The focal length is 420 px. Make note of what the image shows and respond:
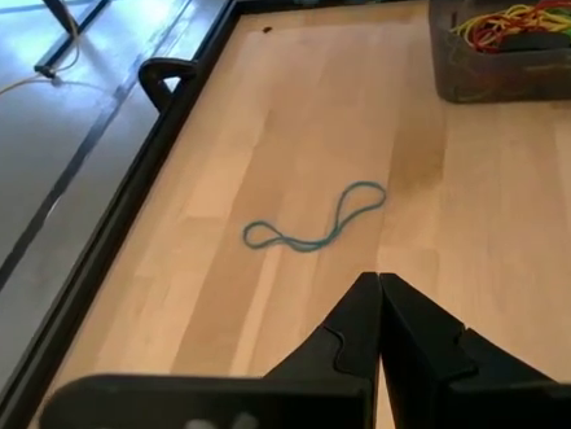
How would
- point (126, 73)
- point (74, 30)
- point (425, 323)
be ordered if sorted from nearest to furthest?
point (425, 323) → point (126, 73) → point (74, 30)

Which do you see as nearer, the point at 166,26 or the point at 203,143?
the point at 203,143

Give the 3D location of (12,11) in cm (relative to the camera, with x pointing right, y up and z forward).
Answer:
(-193.7, 144.9, 319.6)

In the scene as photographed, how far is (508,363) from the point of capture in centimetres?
5.9

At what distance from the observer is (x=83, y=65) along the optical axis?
2.511m

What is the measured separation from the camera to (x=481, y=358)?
60mm

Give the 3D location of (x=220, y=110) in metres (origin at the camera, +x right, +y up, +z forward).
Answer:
(-0.072, 0.117, 0.487)

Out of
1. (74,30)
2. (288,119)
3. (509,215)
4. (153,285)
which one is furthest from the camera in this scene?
(74,30)

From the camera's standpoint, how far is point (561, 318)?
0.260 metres

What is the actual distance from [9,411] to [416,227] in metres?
0.334

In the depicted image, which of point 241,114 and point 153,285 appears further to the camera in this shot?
point 241,114

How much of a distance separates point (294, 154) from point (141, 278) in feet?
0.589

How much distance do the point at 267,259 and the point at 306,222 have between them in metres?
0.047

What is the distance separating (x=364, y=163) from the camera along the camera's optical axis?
1.261ft

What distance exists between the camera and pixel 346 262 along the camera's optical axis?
0.331 metres

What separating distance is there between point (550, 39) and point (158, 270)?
394 millimetres

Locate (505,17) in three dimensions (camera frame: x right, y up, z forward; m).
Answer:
(0.218, 0.195, 0.396)

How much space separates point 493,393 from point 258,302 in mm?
298

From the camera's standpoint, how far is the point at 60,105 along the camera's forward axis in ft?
7.597

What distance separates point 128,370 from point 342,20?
45.9 cm

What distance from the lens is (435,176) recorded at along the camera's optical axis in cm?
35.5

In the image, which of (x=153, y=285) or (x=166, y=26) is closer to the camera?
(x=153, y=285)

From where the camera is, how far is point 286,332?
1.020 feet
